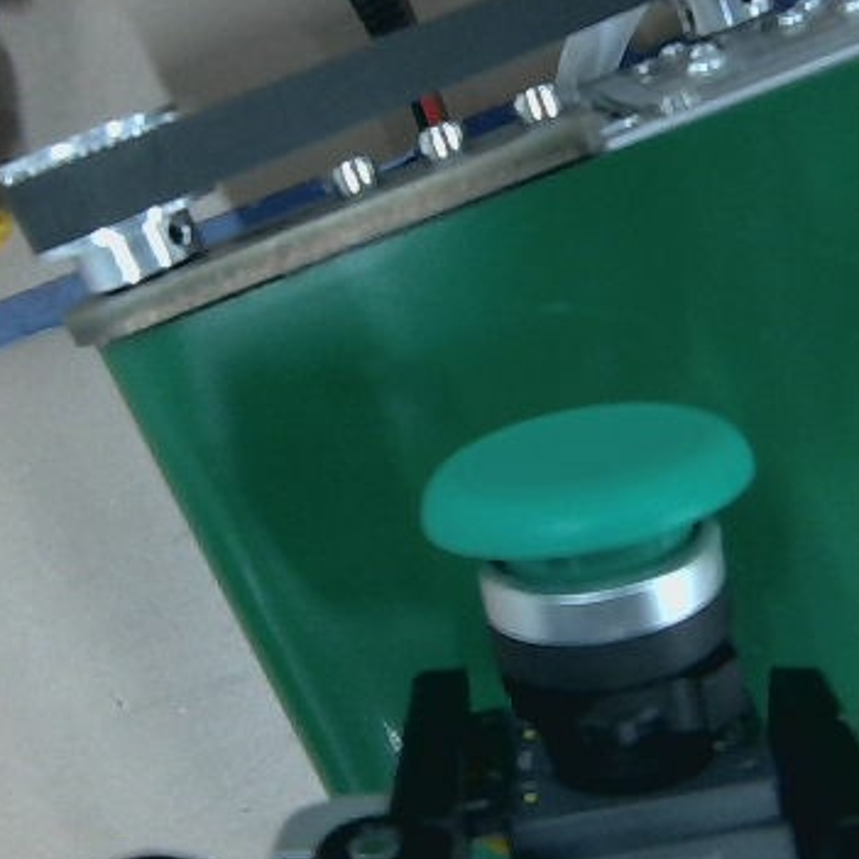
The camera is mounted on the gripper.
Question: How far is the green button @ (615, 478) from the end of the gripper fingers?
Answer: 5.2 cm, roughly.

